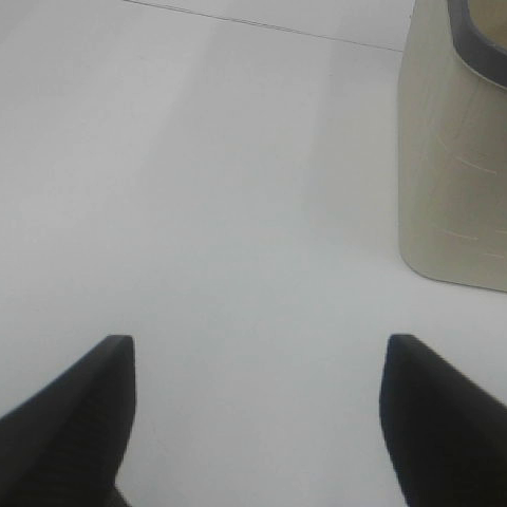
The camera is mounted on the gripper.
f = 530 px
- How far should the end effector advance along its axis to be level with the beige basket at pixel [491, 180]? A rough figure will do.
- 0.22 meters.
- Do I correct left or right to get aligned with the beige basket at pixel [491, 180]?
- Right.
